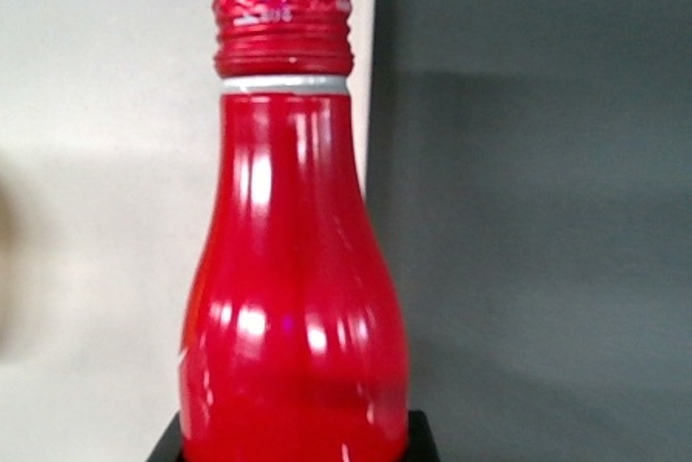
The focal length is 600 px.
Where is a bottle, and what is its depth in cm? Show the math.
Location: (294, 366)
Edges: (191, 293), (393, 293)
Apparent size = 393 - 191 = 202 px
Physical size ≈ 3.8 cm
Depth = focal length × physical size / apparent size = 600 × 3.8 / 202 = 11.3 cm
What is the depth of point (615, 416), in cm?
20.7
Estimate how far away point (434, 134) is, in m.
0.200
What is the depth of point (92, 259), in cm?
21.7
